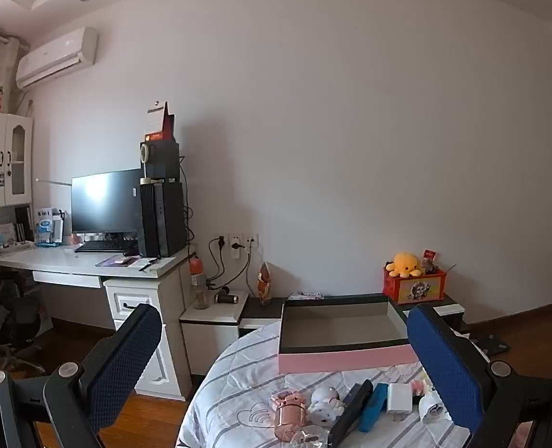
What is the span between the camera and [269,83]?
1581 mm

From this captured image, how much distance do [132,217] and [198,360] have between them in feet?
2.821

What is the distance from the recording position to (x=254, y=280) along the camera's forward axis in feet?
5.557

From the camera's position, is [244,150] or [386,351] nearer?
[386,351]

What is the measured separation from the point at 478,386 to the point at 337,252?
163.2 cm

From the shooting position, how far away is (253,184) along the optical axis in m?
1.644

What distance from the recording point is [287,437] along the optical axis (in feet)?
1.078

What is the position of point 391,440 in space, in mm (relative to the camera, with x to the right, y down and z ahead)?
(159, 302, 308)

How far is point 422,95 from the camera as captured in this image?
5.021ft

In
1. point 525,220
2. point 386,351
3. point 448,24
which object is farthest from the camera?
point 525,220

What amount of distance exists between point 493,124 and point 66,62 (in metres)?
3.035

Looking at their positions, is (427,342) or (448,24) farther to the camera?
(448,24)

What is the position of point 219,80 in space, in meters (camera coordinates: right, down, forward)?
(-0.336, -0.852, 1.595)

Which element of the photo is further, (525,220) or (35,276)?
(525,220)

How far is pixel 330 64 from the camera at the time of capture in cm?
154.7

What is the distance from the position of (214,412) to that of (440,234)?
1653 mm

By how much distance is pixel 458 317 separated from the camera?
4.208 ft

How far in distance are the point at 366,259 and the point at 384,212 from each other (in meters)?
0.285

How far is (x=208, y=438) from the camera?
14.30 inches

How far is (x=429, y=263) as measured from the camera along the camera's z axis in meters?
1.600

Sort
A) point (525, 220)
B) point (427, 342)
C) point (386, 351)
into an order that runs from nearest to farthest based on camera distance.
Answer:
1. point (427, 342)
2. point (386, 351)
3. point (525, 220)

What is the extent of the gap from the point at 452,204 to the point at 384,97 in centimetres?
77.0

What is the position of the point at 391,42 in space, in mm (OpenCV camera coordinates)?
(720, -1135, 1503)
